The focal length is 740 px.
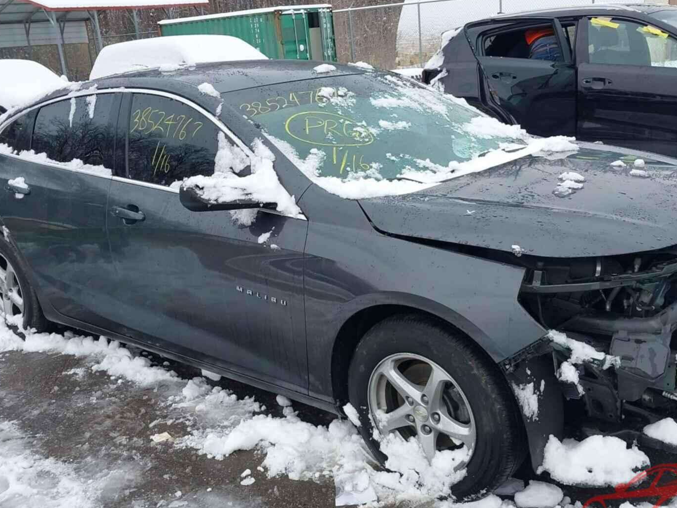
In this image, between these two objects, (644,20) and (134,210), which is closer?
(134,210)

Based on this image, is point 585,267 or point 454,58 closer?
point 585,267

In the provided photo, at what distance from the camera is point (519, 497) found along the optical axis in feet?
9.35

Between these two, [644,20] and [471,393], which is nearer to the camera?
[471,393]

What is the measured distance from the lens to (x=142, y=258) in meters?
3.82

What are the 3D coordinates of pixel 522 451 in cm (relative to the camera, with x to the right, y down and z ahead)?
(69, 74, 272)

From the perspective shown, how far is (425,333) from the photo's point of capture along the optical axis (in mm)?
2751

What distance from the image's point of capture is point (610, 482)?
2.64 metres

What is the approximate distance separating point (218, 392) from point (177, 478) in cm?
78

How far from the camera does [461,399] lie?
2.79 meters

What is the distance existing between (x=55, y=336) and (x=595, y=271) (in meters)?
3.68

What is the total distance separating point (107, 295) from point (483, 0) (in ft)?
60.7

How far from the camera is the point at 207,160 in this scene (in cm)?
353

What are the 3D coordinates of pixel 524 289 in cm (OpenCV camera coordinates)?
(66, 13, 260)

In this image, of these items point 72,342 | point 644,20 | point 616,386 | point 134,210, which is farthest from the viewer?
point 644,20

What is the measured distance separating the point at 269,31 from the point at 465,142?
16.2 metres

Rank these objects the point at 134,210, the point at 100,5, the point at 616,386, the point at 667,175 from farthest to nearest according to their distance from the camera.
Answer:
the point at 100,5
the point at 134,210
the point at 667,175
the point at 616,386

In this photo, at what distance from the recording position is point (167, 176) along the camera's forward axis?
3.72m

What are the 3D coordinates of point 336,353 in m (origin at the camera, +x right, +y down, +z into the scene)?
(-0.01, 0.42, 3.11)

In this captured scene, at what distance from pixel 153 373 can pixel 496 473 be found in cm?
237

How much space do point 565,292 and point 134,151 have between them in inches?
93.1

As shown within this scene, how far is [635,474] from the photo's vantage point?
264 centimetres

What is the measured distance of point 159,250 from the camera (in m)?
3.71
